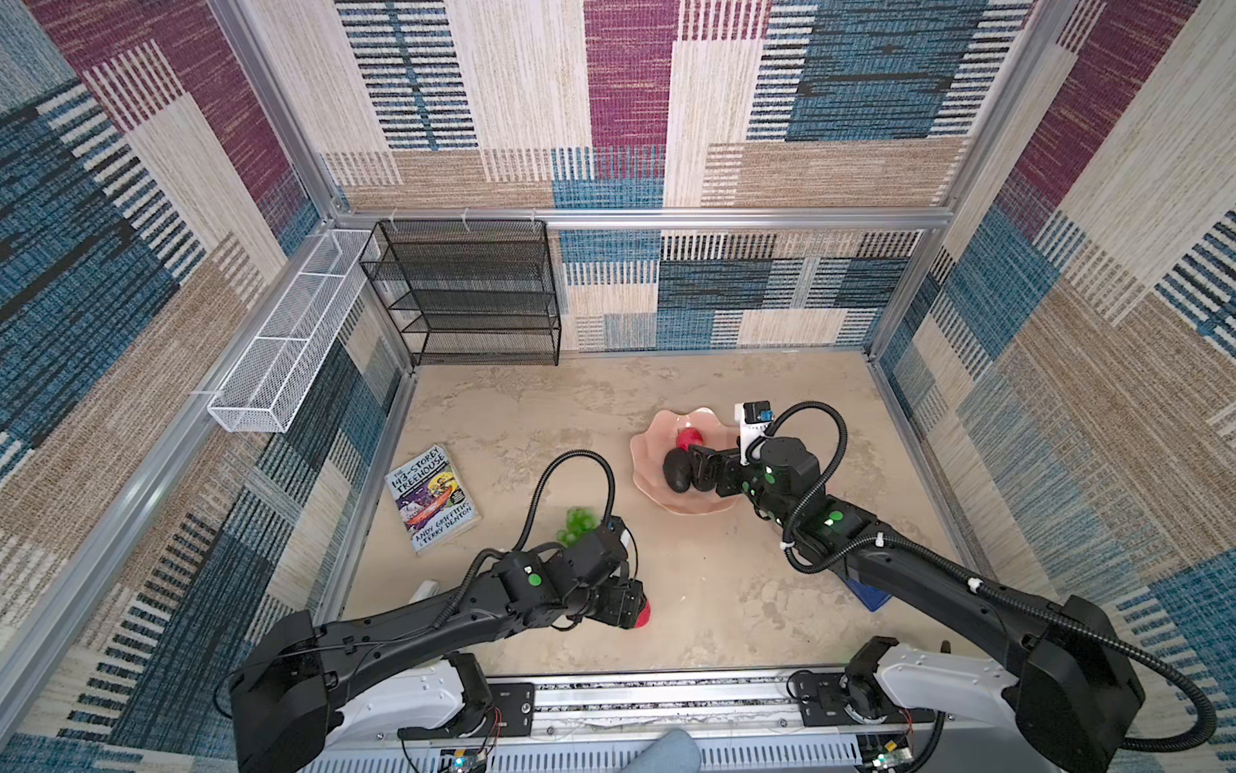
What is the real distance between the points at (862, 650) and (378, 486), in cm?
93.4
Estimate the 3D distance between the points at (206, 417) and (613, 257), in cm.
75.3
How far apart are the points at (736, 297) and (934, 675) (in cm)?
82.7
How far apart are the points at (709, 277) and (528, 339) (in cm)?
47.0
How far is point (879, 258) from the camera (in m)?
1.08
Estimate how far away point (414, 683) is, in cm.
59.0
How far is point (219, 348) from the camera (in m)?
0.69
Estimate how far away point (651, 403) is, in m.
1.14
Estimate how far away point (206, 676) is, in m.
0.66
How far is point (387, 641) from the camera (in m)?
0.46
